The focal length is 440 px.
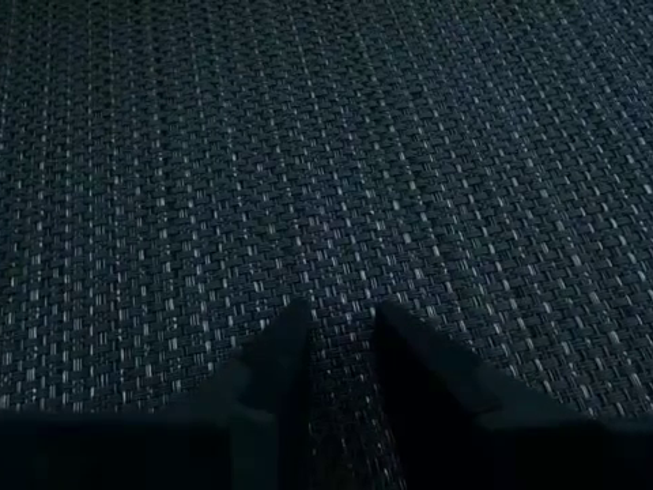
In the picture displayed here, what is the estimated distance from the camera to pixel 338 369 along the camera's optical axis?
0.367 feet

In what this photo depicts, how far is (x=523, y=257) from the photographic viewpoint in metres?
0.127

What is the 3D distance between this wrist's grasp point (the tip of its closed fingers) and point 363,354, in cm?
1.2

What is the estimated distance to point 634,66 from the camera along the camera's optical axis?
0.524ft

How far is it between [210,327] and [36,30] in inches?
5.40

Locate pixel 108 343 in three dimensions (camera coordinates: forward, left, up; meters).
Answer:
(0.111, 0.057, -0.026)

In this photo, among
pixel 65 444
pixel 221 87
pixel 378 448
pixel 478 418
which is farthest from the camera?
pixel 221 87

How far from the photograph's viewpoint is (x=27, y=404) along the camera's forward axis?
104 mm

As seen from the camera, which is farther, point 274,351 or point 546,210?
point 546,210

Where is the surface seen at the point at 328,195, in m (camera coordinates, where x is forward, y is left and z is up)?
(0.133, 0.000, 0.015)

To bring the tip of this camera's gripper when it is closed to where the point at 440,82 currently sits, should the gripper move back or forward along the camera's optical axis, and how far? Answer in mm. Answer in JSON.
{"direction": "forward", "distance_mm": 43}

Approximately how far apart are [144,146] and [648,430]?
0.140 meters

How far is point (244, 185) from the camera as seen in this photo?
133 mm

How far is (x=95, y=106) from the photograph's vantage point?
0.144 m

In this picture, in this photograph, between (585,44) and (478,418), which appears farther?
(585,44)

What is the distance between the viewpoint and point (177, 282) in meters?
0.119

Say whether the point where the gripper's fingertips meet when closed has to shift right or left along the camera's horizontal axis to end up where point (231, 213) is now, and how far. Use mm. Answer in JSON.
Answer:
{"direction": "left", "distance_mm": 32}

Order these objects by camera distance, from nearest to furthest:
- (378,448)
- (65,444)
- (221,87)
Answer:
(65,444) < (378,448) < (221,87)

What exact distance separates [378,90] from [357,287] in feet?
0.233

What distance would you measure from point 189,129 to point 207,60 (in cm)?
3.1

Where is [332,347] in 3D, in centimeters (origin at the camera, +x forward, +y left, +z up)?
(11.4, -0.1, -2.7)

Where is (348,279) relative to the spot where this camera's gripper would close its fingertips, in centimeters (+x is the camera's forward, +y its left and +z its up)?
(1.3, -0.2, 0.9)

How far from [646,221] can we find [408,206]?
0.070 metres

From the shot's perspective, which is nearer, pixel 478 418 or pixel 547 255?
pixel 478 418

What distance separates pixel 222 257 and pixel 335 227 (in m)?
0.033

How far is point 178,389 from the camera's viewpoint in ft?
0.353

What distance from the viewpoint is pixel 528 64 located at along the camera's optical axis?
0.518 feet
